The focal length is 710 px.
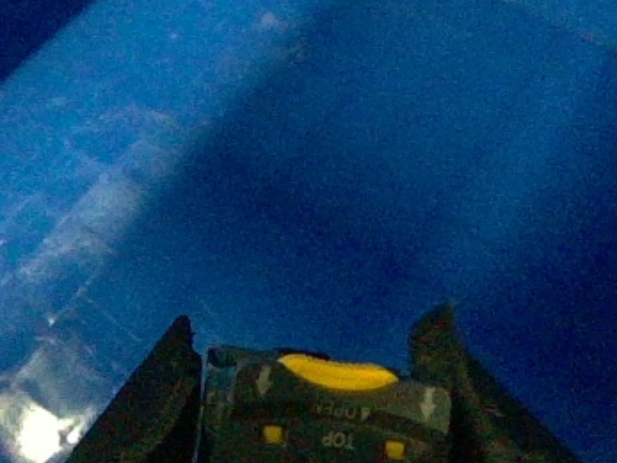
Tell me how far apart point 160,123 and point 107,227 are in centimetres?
5.5

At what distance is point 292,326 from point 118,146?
115 millimetres

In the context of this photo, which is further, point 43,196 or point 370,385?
point 43,196

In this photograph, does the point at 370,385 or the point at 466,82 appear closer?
the point at 370,385

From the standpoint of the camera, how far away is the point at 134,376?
0.08 metres

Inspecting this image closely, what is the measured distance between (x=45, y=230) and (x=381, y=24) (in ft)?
0.61

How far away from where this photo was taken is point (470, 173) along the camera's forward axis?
0.31 m

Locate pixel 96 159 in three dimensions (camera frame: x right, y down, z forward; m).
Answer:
(-0.095, -0.032, 0.311)

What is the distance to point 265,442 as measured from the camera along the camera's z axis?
3.19 inches

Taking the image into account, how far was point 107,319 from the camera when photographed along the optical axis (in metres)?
0.28

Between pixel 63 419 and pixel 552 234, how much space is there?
204mm

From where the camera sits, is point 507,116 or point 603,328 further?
point 507,116

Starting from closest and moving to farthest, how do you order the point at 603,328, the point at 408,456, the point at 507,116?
the point at 408,456, the point at 603,328, the point at 507,116

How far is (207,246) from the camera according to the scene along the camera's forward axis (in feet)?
0.96

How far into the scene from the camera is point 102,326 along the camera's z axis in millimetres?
279

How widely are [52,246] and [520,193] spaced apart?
19.7 centimetres

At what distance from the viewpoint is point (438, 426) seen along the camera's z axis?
0.09 meters

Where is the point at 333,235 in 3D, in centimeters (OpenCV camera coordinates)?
(1.0, 0.2, 29.6)

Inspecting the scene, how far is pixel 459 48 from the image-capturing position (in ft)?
1.11

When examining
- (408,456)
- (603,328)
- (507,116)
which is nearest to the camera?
(408,456)

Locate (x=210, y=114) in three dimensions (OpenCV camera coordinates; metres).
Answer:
(-0.045, -0.054, 0.322)

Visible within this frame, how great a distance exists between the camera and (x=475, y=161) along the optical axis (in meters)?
0.31
